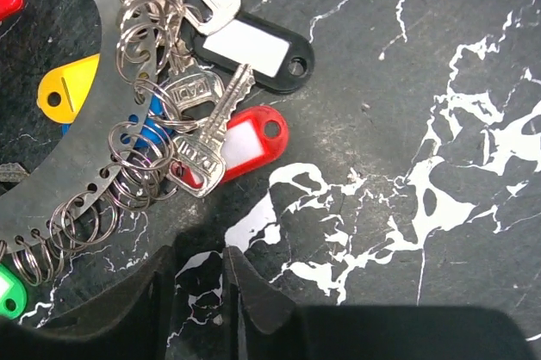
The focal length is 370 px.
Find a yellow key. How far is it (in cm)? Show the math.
Position in the image: (64, 87)
Edge pixels: (49, 117), (77, 60)
Size in pixels = √((77 − 49)² + (117 − 60)²) = 64 px
Real size ≈ 2.5 cm
Distance = focal length × real size / size in pixels = 370 × 2.5 / 64 = 14.5 cm
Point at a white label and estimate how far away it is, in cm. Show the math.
Position in the image: (241, 42)
Edge pixels: (216, 32), (282, 60)
Size in pixels = √((282 − 216)² + (60 − 32)²) = 72 px
Real size ≈ 2.7 cm
Distance = focal length × real size / size in pixels = 370 × 2.7 / 72 = 13.9 cm
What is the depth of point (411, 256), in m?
0.14
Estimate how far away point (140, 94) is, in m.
0.14
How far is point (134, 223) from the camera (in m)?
0.16
